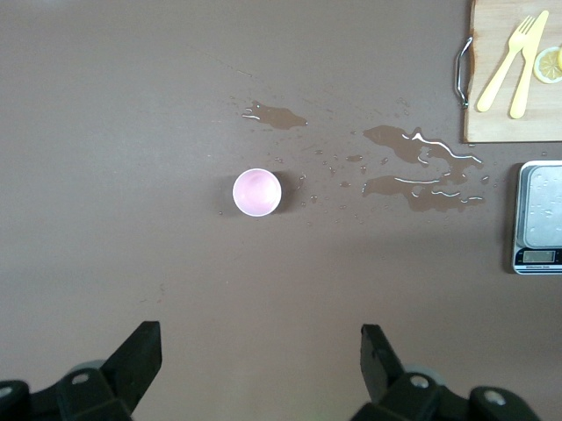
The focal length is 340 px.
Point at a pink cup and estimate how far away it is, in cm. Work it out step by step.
Position in the image: (256, 192)
Endpoints: (257, 168), (257, 217)
Span in the image = 217 - 168 = 49 px
Actual span ~ 7.9 cm
Depth = focal length * actual span / span in the image = 340 * 7.9 / 49 = 54.8 cm
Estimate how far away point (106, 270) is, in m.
0.652
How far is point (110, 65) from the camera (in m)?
0.597
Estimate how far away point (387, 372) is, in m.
0.114
